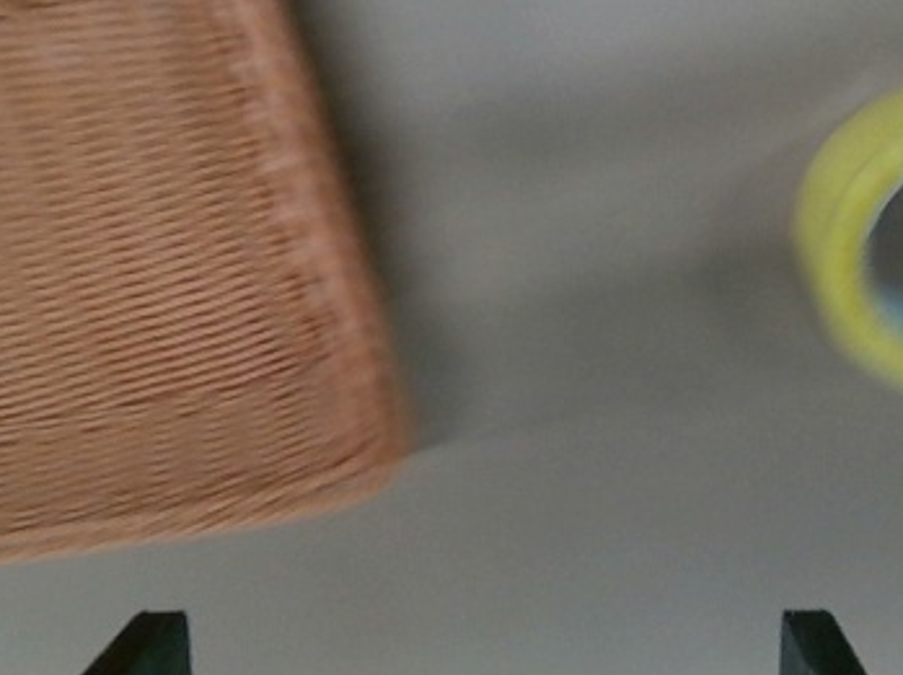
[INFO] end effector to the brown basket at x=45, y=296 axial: 251mm
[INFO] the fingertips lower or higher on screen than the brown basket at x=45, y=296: lower
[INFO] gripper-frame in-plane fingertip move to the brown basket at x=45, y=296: 199mm left; 23mm up
